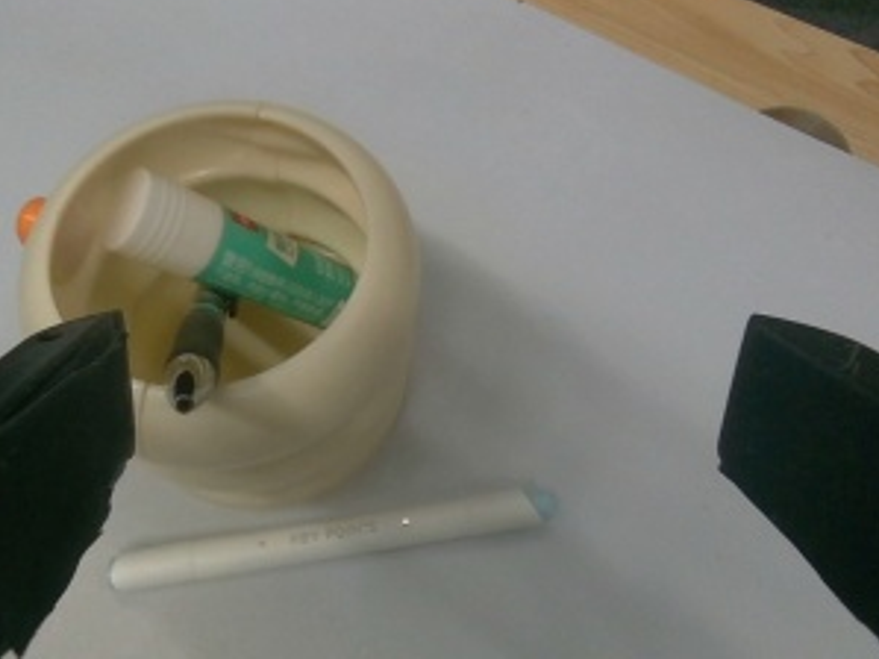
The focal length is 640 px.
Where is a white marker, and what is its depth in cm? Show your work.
Location: (198, 560)
Endpoints: (109, 573), (553, 503)
Size in the image = √((553 − 109)² + (573 − 503)²) = 449 px
True size ≈ 14.7 cm
Distance from the camera = focal length × true size / size in the image = 640 × 14.7 / 449 = 21.0 cm
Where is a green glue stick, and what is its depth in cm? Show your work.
Location: (177, 230)
Endpoints: (215, 288), (245, 217)
Size in the image = √((245 − 215)² + (288 − 217)²) = 77 px
True size ≈ 2.3 cm
Distance from the camera = focal length × true size / size in the image = 640 × 2.3 / 77 = 19.1 cm
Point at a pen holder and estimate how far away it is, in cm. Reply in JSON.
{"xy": [286, 430], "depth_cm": 14.4}
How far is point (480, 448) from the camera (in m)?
0.23
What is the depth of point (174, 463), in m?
0.15
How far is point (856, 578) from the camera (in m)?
0.07
